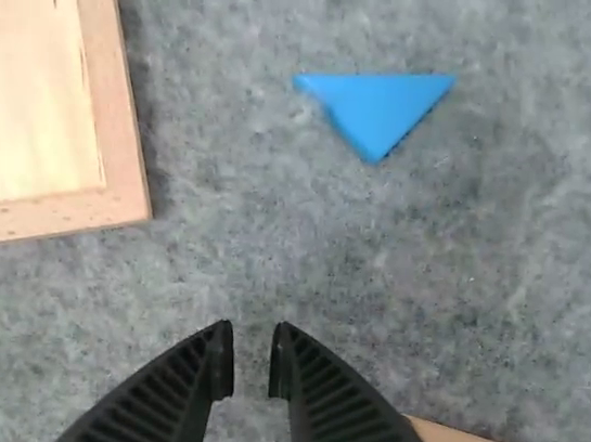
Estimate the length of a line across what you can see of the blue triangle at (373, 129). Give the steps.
True size ≈ 2.5 cm
Edge pixels: (373, 163), (374, 75)
Size in pixels = sqrt((374 - 373)^2 + (163 - 75)^2) = 88 px
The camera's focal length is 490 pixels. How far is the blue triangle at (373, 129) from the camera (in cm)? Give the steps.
Depth = focal length * true size / size in pixels = 490 * 2.5 / 88 = 13.9 cm
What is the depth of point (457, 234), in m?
0.154
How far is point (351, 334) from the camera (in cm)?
15.0
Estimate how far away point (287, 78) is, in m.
0.147
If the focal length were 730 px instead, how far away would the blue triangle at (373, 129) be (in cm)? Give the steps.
Depth = focal length * true size / size in pixels = 730 * 2.5 / 88 = 20.7 cm
